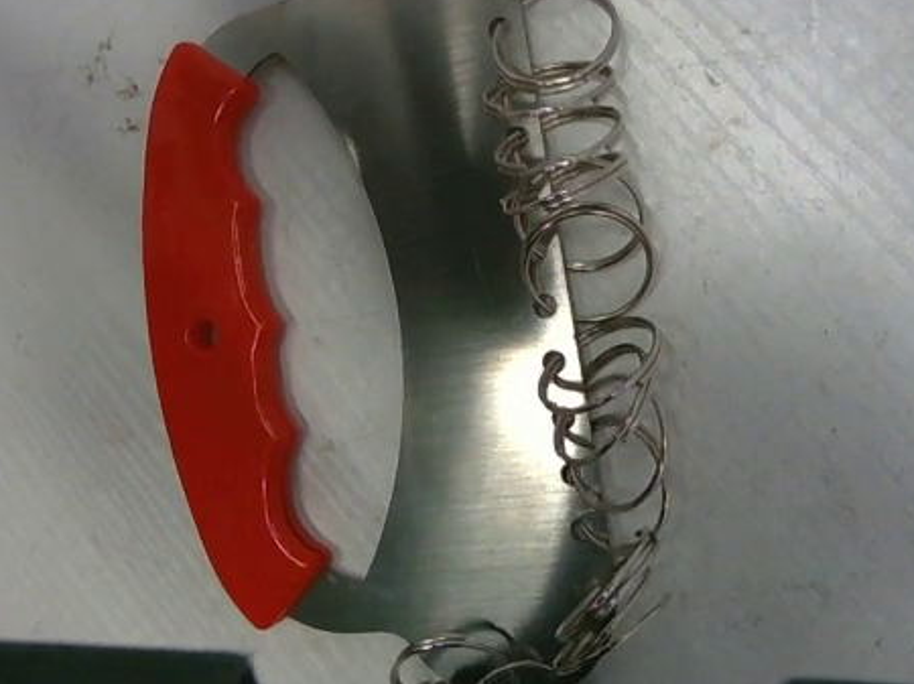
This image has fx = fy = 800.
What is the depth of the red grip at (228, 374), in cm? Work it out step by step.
Actual size ≈ 11.2 cm
Edge pixels: (178, 47), (267, 625)
Apparent size = sqrt((267 - 178)^2 + (625 - 47)^2) = 585 px
Depth = focal length * actual size / apparent size = 800 * 11.2 / 585 = 15.3 cm
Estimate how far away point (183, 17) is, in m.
0.156
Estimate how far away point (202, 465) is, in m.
0.155
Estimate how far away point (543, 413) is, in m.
0.134
